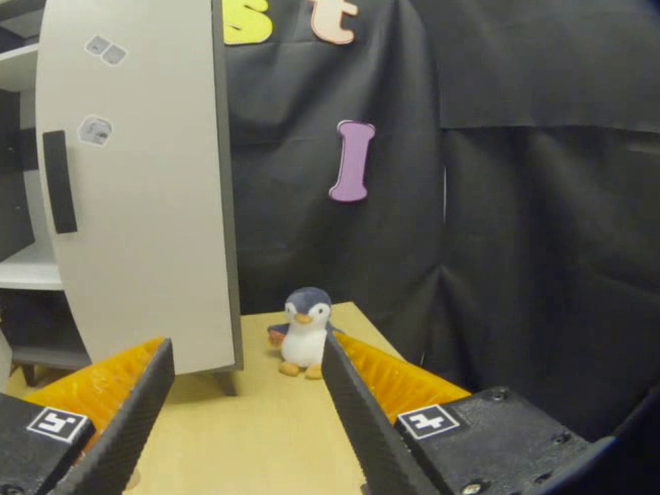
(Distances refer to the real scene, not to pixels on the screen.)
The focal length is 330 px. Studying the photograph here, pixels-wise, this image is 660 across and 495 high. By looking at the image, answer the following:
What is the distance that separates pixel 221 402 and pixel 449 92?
1.24m

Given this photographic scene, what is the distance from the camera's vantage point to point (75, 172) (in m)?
0.31

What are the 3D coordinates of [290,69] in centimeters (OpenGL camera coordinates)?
(-9.0, 63.8, -88.4)

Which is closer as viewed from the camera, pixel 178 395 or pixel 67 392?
pixel 67 392

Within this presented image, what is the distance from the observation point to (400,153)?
1.06 meters

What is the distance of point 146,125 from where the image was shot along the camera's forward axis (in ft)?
1.13

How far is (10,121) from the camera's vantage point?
15.42 inches

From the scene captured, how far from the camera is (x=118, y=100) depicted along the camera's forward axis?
30.8 cm

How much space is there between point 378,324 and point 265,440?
788 mm

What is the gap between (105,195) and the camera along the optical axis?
34.5cm

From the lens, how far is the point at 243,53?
0.81m

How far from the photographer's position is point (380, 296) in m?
1.21

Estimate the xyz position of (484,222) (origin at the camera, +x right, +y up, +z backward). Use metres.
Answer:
(0.537, 0.076, -1.012)

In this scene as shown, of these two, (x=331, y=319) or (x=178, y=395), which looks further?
(x=331, y=319)

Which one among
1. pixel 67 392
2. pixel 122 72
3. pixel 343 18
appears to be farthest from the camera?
pixel 343 18

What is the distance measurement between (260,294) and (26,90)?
983mm

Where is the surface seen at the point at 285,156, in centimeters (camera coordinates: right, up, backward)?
(-13.0, 32.1, -96.5)

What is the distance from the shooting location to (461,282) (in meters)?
1.14

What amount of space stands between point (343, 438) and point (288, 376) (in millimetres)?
251

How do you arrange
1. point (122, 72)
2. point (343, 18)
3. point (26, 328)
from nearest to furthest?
1. point (122, 72)
2. point (26, 328)
3. point (343, 18)

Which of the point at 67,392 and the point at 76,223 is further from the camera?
the point at 76,223

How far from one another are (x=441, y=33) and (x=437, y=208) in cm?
72.9

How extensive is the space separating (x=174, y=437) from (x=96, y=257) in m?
0.44
